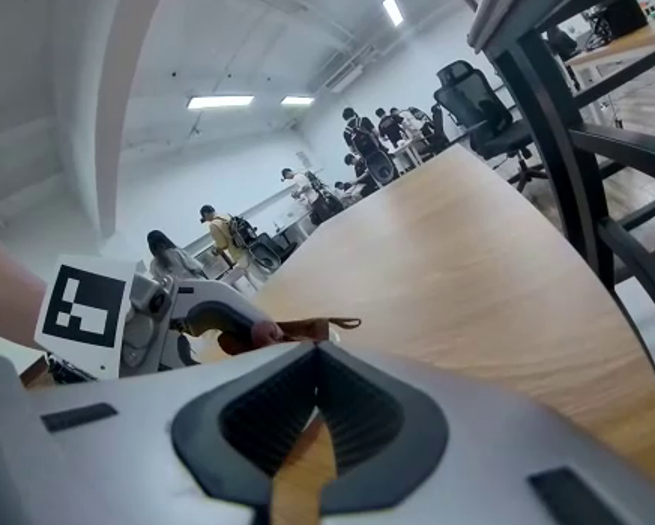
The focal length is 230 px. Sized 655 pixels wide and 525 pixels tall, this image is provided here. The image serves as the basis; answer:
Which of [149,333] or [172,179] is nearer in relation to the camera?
[149,333]

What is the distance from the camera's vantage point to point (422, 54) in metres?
3.300

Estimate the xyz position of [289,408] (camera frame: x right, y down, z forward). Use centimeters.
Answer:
(-1.5, 6.1, 8.7)

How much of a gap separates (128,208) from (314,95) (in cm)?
430.5

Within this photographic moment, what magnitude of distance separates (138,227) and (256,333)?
3.127 m

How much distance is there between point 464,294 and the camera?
0.220 metres

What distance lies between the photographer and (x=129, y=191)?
2.258 metres

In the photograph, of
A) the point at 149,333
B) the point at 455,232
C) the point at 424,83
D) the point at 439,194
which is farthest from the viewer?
the point at 424,83

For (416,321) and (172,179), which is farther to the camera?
(172,179)

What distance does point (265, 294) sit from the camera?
2.282 feet

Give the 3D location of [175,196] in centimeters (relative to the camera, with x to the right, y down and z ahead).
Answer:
(-215.7, -90.0, 272.9)

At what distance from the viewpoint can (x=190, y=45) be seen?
5.234 ft

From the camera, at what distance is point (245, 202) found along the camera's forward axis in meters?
3.599

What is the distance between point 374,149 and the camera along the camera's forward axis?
2493 mm

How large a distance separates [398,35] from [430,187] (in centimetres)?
533.6

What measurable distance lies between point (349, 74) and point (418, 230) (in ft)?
17.632

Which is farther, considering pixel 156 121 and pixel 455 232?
pixel 156 121

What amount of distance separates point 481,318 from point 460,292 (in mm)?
46

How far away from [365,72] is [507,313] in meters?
5.617

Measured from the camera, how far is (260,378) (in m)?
0.077

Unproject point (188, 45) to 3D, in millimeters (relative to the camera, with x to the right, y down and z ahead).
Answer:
(-1518, -2347, 1579)

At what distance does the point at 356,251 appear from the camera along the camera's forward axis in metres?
0.514

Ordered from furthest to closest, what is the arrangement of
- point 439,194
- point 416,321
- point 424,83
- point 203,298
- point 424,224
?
point 424,83
point 439,194
point 424,224
point 416,321
point 203,298
